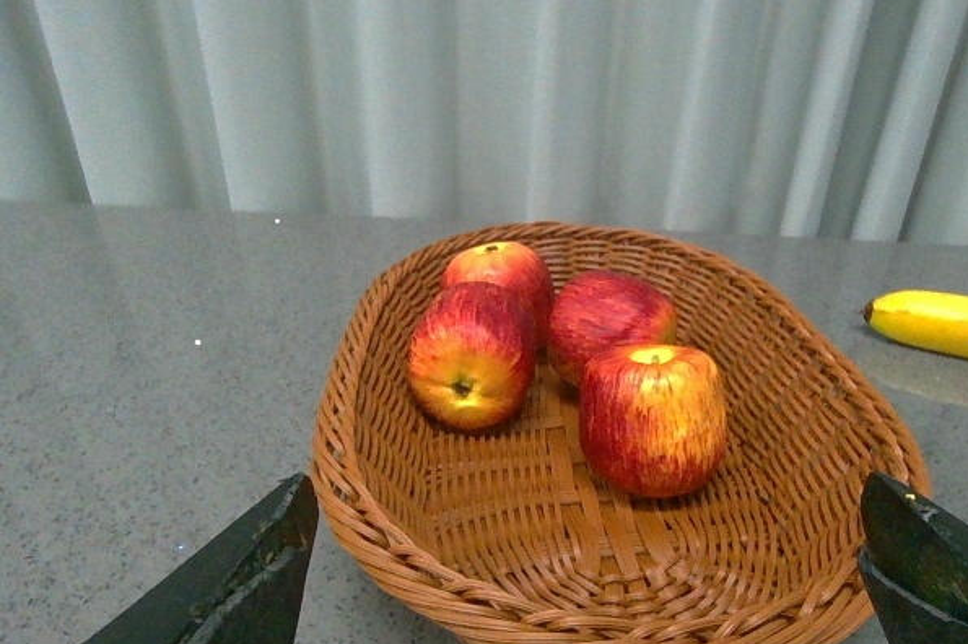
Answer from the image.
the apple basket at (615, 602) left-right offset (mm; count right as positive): 28
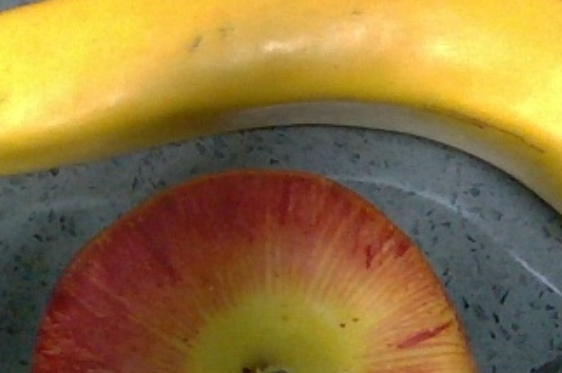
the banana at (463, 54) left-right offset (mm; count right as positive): 41
